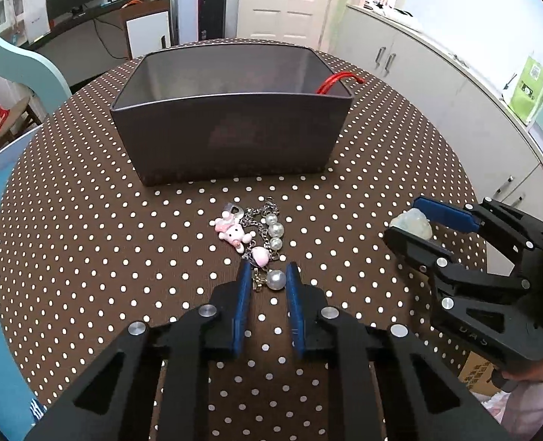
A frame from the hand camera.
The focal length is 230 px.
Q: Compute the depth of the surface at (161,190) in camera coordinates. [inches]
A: The surface at (161,190) sits about 6.0 in away.
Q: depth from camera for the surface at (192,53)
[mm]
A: Roughly 148 mm from the viewpoint.
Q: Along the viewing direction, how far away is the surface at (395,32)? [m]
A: The camera is 0.629 m from the surface at (395,32).
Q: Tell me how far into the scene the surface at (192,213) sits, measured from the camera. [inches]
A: Close to 5.8 in.
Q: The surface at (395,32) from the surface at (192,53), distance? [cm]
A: Best guess: 101.6 cm.
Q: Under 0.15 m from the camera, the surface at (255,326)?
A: yes
